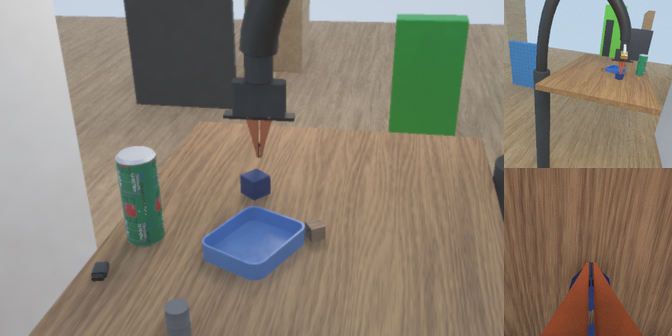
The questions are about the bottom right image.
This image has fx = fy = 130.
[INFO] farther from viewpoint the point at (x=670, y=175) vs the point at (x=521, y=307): The point at (x=521, y=307)
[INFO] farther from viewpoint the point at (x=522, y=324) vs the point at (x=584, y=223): The point at (x=522, y=324)
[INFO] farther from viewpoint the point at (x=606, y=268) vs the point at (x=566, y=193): The point at (x=606, y=268)
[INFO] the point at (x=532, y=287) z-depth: 18 cm
